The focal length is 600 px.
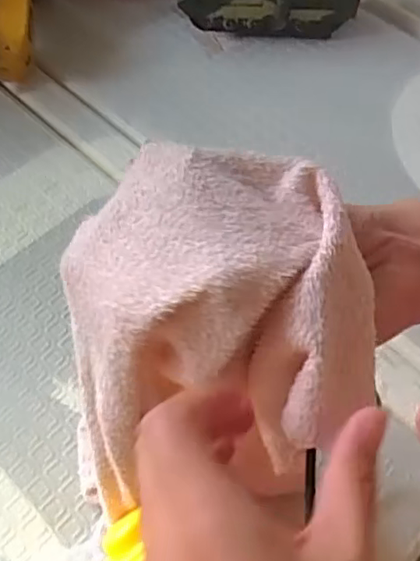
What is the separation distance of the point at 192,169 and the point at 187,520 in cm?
13.1

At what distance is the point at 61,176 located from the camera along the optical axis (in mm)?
558

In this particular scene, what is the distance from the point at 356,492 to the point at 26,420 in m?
0.306

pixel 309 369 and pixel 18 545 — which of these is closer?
pixel 309 369

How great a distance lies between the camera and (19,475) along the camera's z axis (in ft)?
1.395

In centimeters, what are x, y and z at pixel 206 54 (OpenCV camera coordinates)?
(-0.4, -25.7, 67.5)

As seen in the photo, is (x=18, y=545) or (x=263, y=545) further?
(x=18, y=545)

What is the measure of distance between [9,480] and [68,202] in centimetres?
24.5

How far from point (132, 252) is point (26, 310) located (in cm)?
27.1

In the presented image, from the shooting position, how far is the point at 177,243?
237 mm

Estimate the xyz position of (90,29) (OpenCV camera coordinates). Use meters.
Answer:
(-0.137, -0.286, 0.667)

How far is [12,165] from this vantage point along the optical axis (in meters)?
0.559

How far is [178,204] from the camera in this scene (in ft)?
0.796

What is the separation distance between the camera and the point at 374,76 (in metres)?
0.672

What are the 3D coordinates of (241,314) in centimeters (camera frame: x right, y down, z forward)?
(1.1, 1.2, 22.2)

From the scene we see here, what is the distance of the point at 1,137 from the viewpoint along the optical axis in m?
0.577

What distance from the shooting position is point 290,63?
67.1cm

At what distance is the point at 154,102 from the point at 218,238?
438 mm

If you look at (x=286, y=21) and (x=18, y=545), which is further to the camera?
(x=286, y=21)

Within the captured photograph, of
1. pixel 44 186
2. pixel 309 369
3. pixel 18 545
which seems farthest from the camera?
pixel 44 186

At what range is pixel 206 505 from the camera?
185mm

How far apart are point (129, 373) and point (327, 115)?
1.543 ft

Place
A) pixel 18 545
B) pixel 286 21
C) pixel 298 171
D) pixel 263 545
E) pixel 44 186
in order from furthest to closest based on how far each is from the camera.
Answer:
1. pixel 286 21
2. pixel 44 186
3. pixel 18 545
4. pixel 298 171
5. pixel 263 545
